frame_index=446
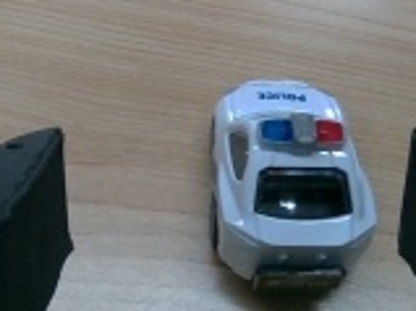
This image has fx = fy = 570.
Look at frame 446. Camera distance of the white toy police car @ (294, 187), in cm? roughly 14.3 centimetres
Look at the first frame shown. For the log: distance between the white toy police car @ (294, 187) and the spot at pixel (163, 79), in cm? roughly 7.4 centimetres
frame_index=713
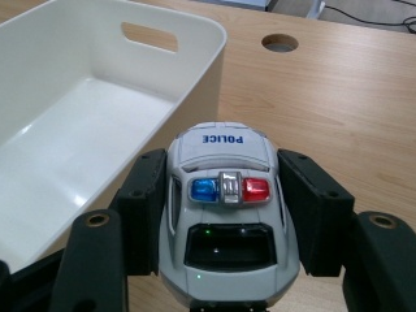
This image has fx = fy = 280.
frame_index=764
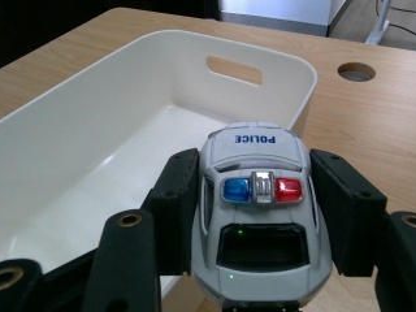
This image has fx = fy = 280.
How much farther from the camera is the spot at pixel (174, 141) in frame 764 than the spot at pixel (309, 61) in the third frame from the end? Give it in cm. 12.1 centimetres
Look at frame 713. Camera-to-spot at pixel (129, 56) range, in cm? roughly 30.9 centimetres
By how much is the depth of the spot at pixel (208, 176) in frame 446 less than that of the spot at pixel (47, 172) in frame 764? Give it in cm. 9.7 centimetres
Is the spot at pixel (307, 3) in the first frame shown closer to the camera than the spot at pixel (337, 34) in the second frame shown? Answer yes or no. yes
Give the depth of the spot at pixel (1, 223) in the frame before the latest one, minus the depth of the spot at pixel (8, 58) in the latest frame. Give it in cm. -88.0 centimetres
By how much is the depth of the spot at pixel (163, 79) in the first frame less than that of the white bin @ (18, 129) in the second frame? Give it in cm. 8.8 centimetres
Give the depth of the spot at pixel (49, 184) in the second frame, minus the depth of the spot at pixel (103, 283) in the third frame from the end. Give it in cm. 9.2 centimetres
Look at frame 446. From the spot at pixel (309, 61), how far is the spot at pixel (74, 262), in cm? roughly 10.8 centimetres
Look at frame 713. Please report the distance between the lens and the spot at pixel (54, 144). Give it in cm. roughly 27.7 centimetres
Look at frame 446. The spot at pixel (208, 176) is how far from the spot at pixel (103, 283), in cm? roughly 4.6 centimetres
